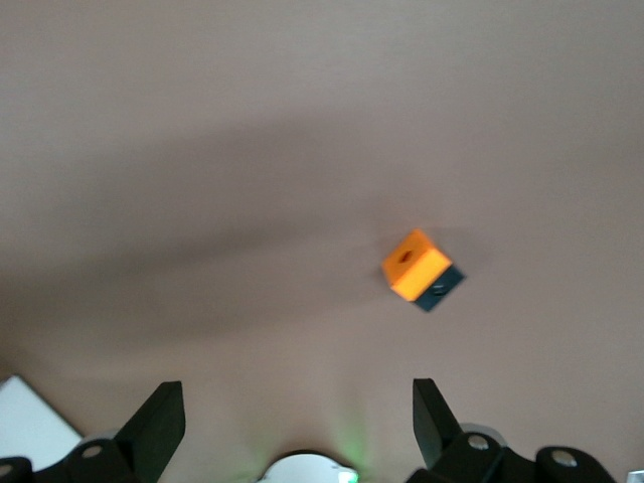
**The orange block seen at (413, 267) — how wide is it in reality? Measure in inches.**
3.0 inches

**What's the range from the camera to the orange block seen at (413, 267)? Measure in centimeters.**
49.3 centimeters

